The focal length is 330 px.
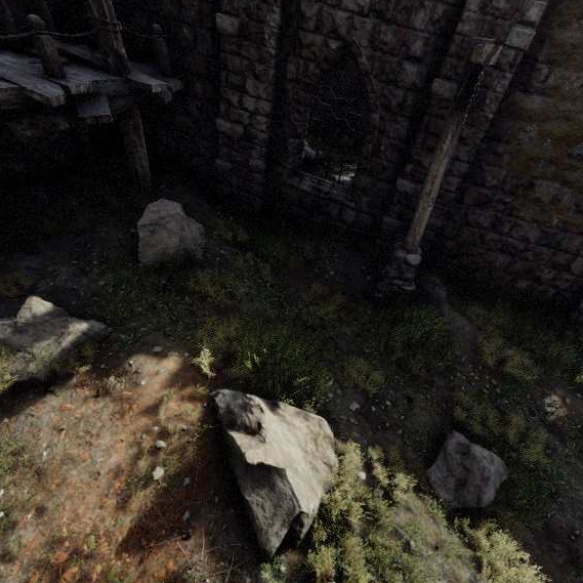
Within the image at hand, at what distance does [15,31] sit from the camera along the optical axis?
6.91 metres

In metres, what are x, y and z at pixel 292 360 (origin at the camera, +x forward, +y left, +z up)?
(4.82, -0.03, -1.02)

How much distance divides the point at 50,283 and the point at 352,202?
267 inches

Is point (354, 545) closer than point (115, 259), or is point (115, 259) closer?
point (354, 545)

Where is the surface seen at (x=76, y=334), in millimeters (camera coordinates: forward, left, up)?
(4600, 2926, -595)

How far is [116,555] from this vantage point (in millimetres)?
3097

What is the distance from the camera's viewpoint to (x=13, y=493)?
3352mm

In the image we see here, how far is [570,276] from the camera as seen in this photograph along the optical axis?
26.0 feet

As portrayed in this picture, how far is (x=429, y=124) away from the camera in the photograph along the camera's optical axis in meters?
6.92

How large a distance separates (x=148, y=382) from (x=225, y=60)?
7.12 meters

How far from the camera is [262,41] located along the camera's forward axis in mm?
7113

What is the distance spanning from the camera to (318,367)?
538 centimetres

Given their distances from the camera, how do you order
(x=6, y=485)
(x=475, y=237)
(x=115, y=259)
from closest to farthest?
(x=6, y=485) < (x=115, y=259) < (x=475, y=237)

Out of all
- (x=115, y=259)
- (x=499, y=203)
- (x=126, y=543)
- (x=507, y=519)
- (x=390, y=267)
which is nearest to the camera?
(x=126, y=543)

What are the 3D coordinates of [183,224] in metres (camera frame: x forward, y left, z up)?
(6.62, 2.10, 1.30)

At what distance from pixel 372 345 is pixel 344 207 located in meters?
4.08

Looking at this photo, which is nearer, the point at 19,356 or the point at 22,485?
the point at 22,485

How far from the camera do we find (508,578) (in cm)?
359

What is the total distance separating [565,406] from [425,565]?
508 cm

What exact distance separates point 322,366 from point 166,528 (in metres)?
2.85

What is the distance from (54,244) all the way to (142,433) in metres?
4.45

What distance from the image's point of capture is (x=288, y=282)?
754 centimetres

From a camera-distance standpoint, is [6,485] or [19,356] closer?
[6,485]
